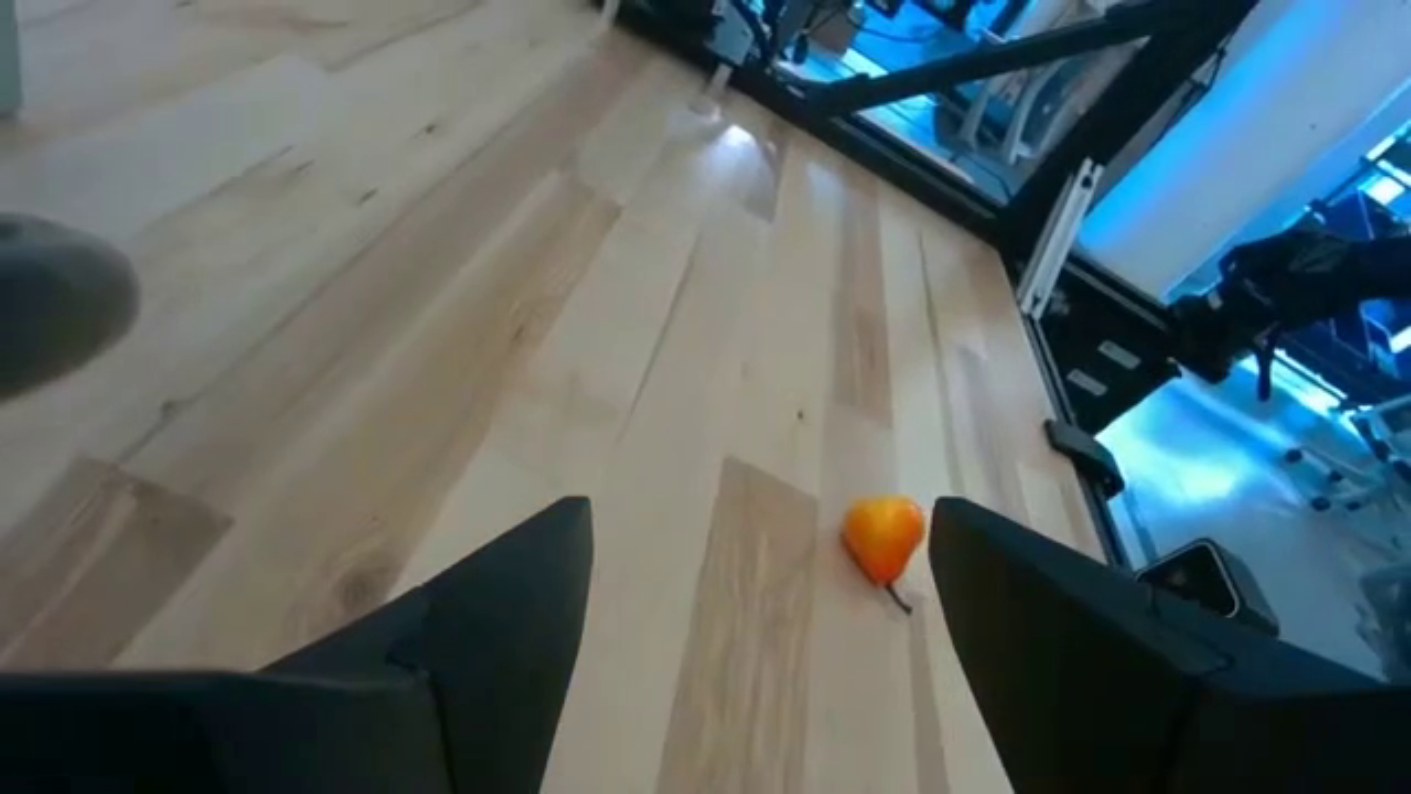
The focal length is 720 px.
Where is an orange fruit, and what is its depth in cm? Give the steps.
Location: (885, 521)
Endpoints: (859, 566), (902, 497)
Span in pixels = sqrt((902 - 859)^2 + (566 - 497)^2) = 81 px
Physical span: about 3.3 cm
Distance = focal length * physical span / span in pixels = 720 * 3.3 / 81 = 29.3 cm
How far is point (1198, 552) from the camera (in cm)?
34.0
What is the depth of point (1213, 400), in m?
3.503
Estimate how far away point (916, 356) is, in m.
0.445
